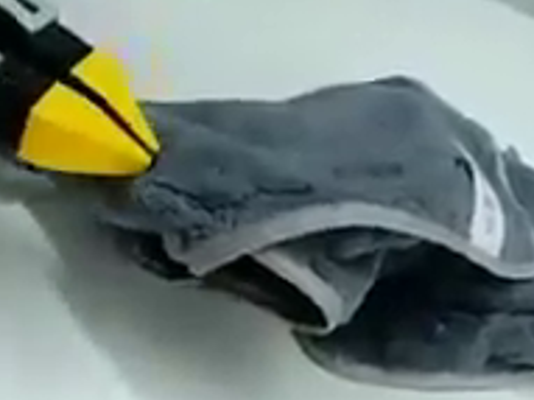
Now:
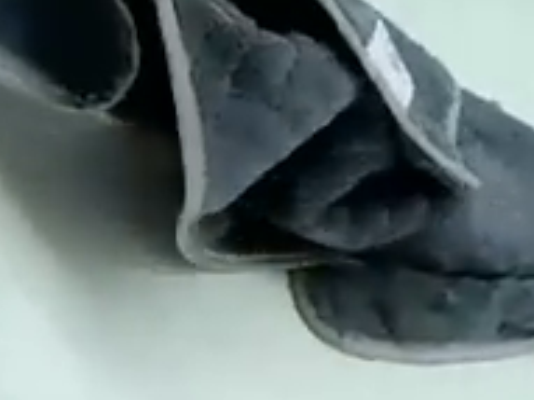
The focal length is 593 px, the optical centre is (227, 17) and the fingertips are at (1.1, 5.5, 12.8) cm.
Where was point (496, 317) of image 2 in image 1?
[485, 351]
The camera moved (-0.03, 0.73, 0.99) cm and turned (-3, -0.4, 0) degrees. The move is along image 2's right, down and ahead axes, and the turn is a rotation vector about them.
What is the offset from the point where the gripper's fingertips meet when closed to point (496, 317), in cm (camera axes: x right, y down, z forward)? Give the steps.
Same point in image 1: (485, 351)
Lens distortion: too large to triangulate
Estimated depth ≈ 21.7 cm
Right of the camera ≈ 11.8 cm
Down from the camera ≈ 13.1 cm
Offset = (right, down, depth) - fingertips = (11.8, 13.1, 21.7) - (1.1, 5.5, 12.8) = (10.7, 7.6, 8.9) cm
Between the fingers? no
